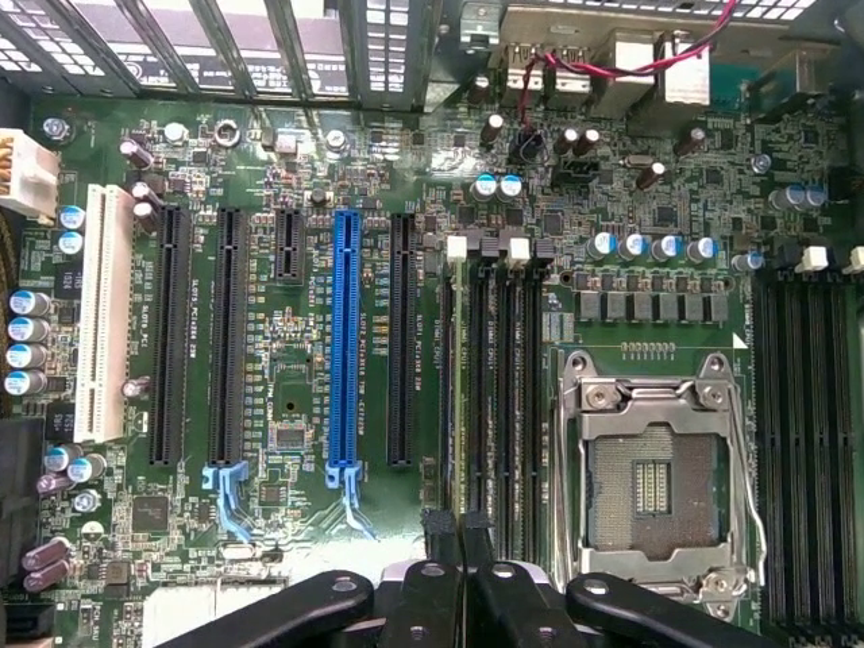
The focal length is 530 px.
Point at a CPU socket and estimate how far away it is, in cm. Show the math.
Pixel: (651, 475)
Opposite edges: (552, 481), (750, 486)
Apparent size = sqrt((750 - 552)^2 + (486 - 481)^2) = 198 px
True size ≈ 7.7 cm
Depth = focal length * true size / apparent size = 530 * 7.7 / 198 = 20.6 cm
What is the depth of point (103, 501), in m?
0.18
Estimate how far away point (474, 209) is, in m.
0.20
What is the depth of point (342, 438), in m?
0.19
